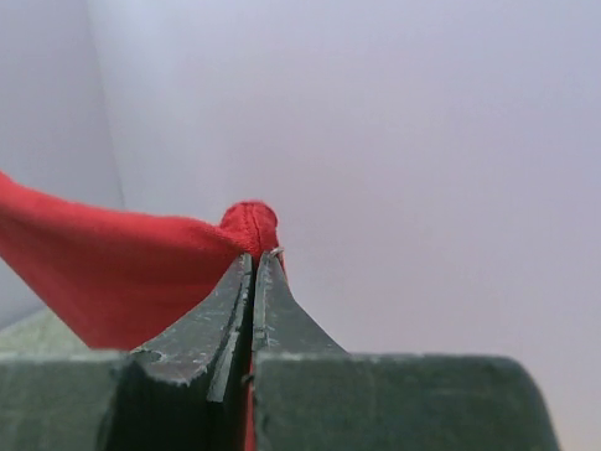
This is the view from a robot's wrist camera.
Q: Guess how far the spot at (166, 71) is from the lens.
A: 0.790 m.
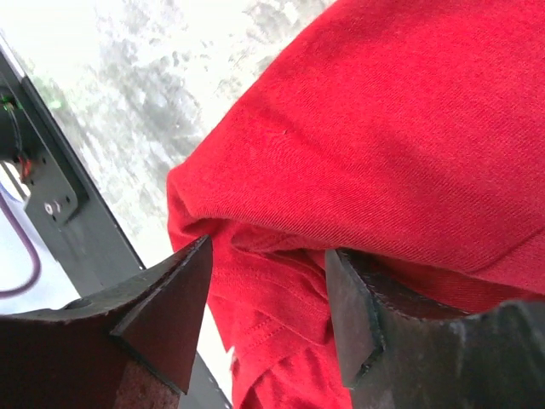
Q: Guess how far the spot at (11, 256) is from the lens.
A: 0.415 m.
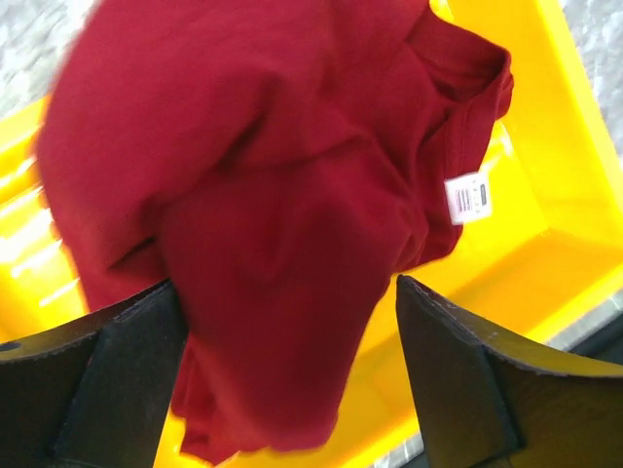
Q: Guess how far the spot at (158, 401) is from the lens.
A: 0.116 m.
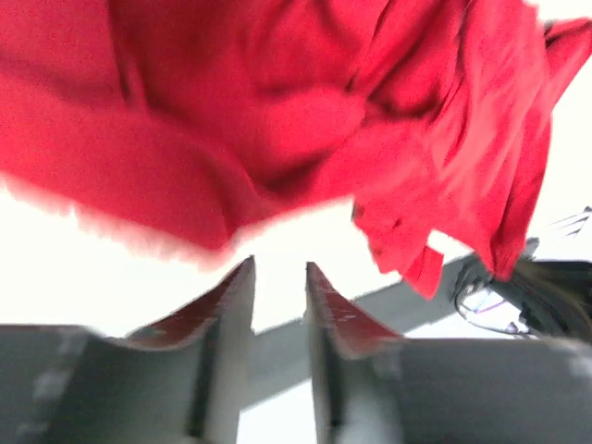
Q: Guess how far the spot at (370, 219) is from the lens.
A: 0.307 m.
